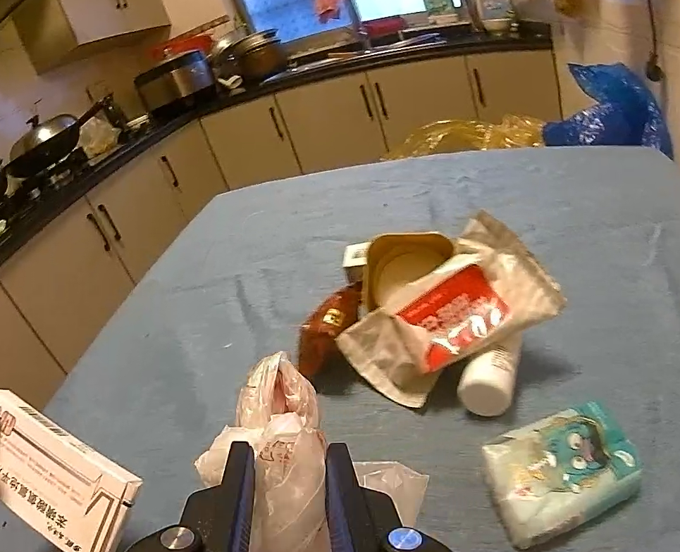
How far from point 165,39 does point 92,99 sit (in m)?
0.558

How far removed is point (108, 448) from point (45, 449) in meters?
0.113

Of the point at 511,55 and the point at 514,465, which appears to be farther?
the point at 511,55

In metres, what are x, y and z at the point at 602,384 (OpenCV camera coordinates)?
(0.161, 0.058, 0.222)

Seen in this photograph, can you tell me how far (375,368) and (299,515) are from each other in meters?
0.164

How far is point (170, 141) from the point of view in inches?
58.74

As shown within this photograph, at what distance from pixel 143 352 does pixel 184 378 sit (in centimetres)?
7.3

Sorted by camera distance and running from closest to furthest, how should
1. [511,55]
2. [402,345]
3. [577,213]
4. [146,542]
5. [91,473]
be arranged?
[146,542] → [91,473] → [402,345] → [577,213] → [511,55]

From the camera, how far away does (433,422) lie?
23.2 cm

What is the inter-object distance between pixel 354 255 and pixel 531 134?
73.1cm

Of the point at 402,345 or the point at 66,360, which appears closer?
the point at 402,345

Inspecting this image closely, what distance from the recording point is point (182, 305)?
0.410 meters

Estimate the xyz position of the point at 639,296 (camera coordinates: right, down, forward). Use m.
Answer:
(0.230, 0.005, 0.273)

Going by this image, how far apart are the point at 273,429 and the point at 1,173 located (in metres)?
1.284

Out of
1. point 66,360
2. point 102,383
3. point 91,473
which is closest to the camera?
point 91,473

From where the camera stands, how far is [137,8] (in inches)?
65.12

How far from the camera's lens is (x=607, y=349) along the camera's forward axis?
242 mm

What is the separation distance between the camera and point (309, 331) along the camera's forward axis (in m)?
0.269

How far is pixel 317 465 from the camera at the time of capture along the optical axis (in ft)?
0.381

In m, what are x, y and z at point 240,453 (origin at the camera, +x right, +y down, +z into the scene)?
(-0.025, 0.046, 0.104)

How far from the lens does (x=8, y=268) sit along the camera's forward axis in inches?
31.68

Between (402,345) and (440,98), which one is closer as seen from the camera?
(402,345)

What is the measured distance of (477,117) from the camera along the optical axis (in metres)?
1.484
